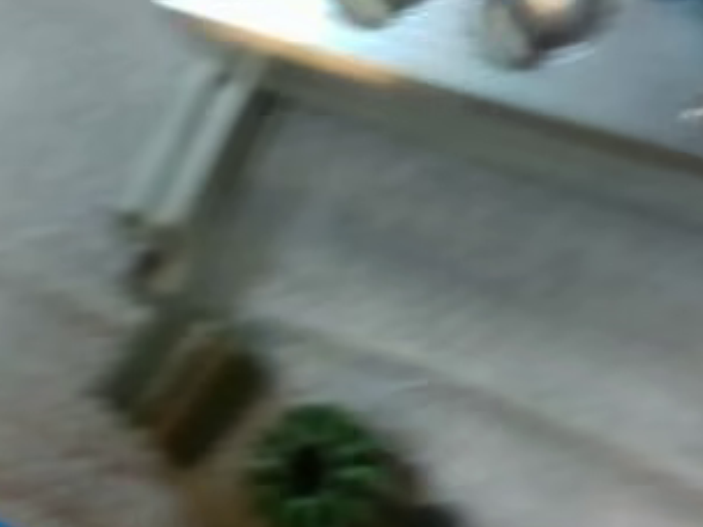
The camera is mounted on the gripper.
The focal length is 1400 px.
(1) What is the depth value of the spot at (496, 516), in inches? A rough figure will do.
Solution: Along the camera's viewing axis, the spot at (496, 516) is 15 inches out.
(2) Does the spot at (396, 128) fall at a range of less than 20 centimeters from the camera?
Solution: no
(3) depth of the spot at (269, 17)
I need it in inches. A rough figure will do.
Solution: The camera is separated from the spot at (269, 17) by 17 inches.
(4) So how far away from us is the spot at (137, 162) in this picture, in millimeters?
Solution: The distance from the camera to the spot at (137, 162) is 494 millimeters.
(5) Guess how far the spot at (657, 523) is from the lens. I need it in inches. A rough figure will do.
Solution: Looking through the camera, the spot at (657, 523) is about 15 inches away.
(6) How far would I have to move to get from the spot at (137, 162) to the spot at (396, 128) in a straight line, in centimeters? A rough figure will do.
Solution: The distance from the spot at (137, 162) to the spot at (396, 128) is 10 centimeters.
